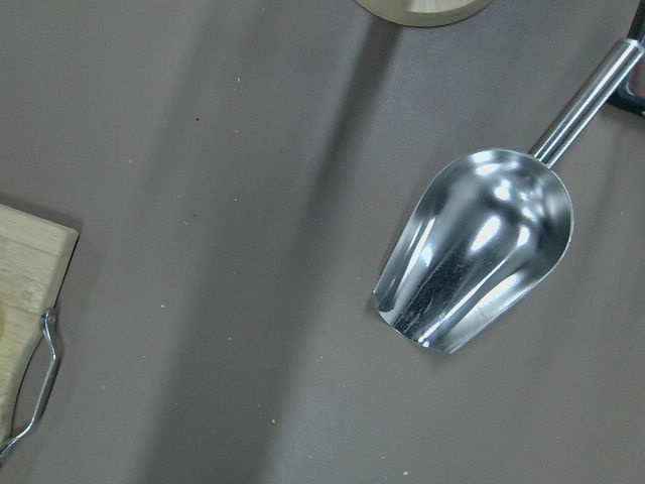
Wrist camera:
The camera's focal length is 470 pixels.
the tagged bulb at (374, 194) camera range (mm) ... not in the image
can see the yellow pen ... no
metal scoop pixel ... (475, 252)
